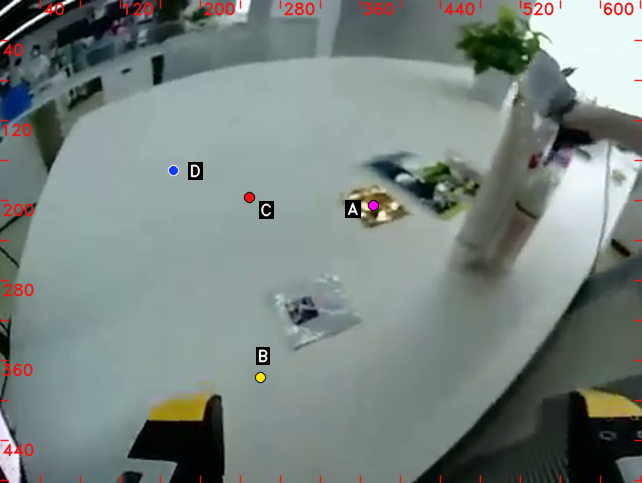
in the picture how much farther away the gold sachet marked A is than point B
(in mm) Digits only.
152

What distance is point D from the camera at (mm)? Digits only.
419

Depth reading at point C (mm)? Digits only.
371

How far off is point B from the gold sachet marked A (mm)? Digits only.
237

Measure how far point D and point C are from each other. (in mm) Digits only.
156

